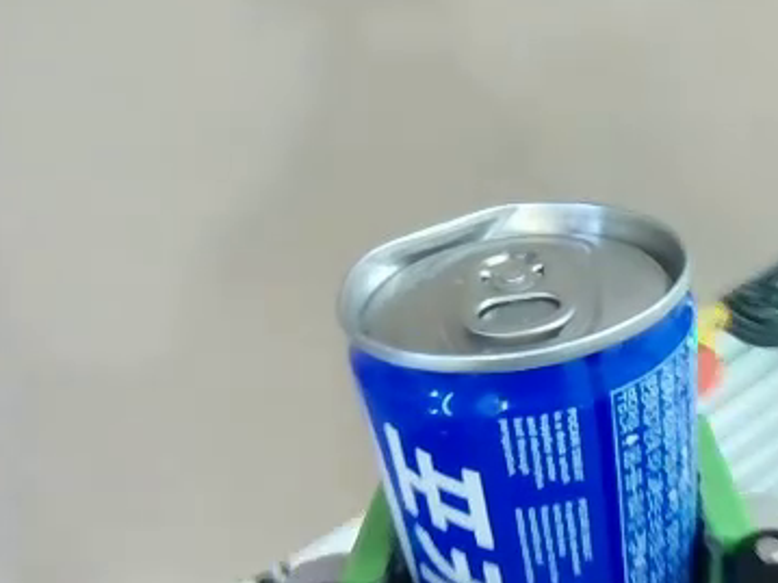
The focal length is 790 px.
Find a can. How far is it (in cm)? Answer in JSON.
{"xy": [523, 334], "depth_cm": 9.7}
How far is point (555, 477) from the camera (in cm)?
9.7
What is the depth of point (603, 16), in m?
0.367
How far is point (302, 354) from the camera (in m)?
0.367
